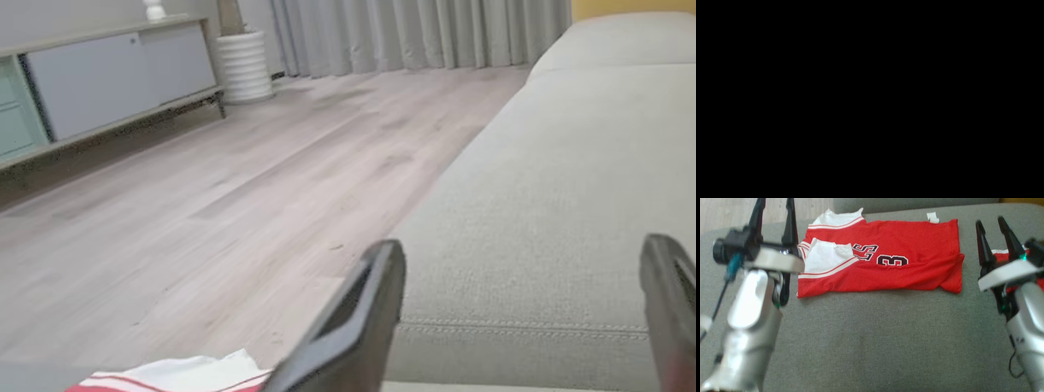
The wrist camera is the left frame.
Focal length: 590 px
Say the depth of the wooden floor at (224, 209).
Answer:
Depth: 1.95 m.
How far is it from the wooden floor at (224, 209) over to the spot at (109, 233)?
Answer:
They're about 0.32 m apart.
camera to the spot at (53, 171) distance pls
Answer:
It's roughly 2.80 m from the lens.
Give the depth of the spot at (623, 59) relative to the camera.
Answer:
Close to 1.43 m.
